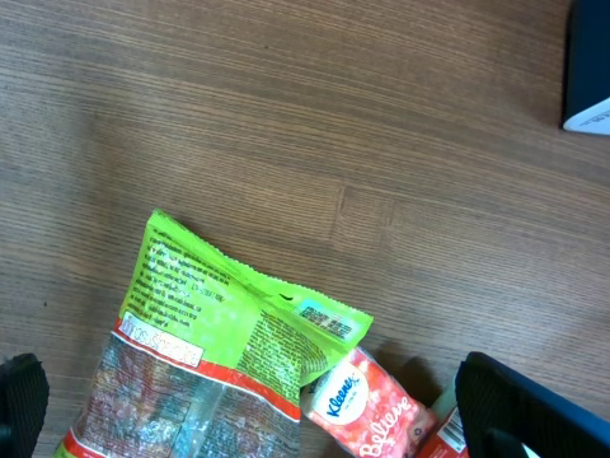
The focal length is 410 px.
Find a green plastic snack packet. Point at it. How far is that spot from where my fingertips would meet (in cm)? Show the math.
Where the fingertips would meet: pixel (249, 375), depth ≈ 9.5 cm
Green plastic snack packet: pixel (229, 335), depth ≈ 22.2 cm
Forward = object depth − fingertip depth = 22.2 − 9.5 = 12.7 cm
Right of the fingertips ≈ -1.2 cm
Down from the fingertips ≈ 2.3 cm
Distance = √(forward² + right² + down²) = √(12.7² + (-1.2)² + 2.3²) = 13.0 cm
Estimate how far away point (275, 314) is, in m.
0.225
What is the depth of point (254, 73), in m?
0.269
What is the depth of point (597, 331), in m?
0.306
